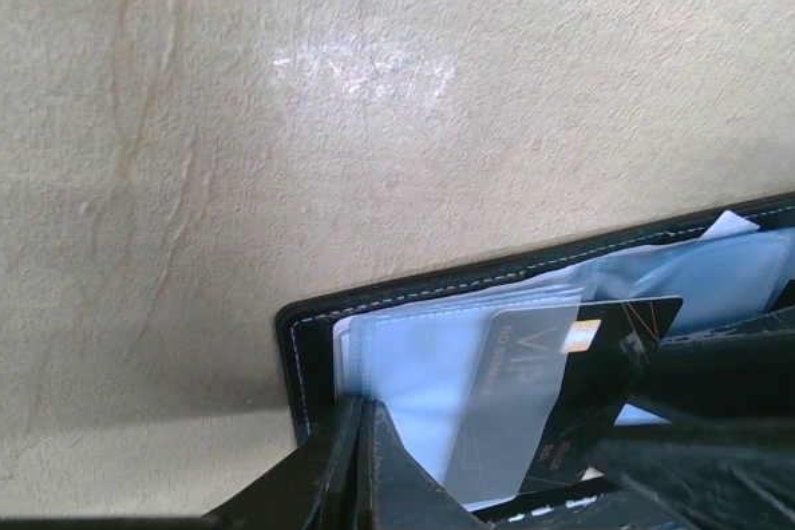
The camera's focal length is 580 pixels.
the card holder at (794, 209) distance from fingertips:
131 millimeters
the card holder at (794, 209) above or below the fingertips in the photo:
above
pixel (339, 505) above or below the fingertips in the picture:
below
